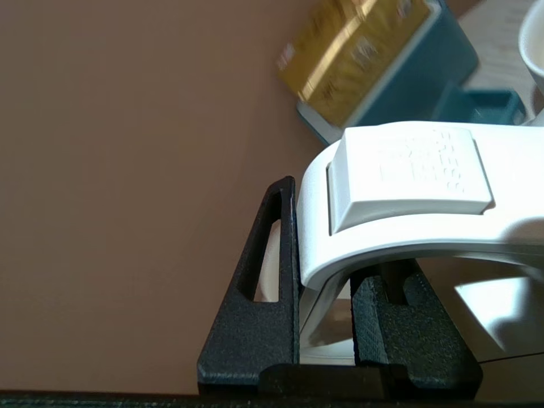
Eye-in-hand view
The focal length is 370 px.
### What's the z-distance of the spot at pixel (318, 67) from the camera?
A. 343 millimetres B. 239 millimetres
A

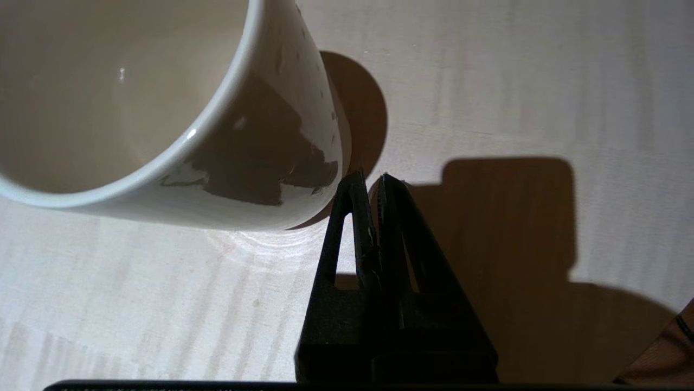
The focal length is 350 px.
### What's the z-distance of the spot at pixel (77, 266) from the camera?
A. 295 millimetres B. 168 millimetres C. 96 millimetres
B

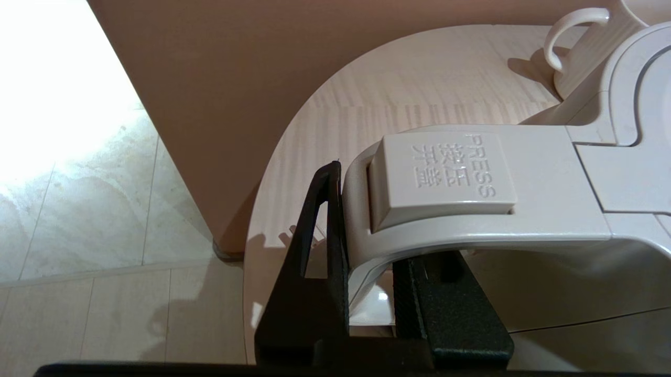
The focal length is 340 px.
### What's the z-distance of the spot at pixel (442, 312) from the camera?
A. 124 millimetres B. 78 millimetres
B

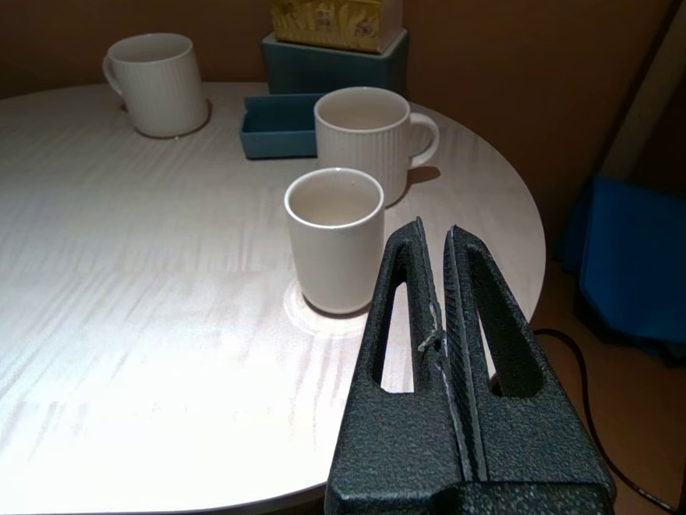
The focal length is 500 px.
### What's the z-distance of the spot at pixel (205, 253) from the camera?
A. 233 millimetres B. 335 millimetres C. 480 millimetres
C

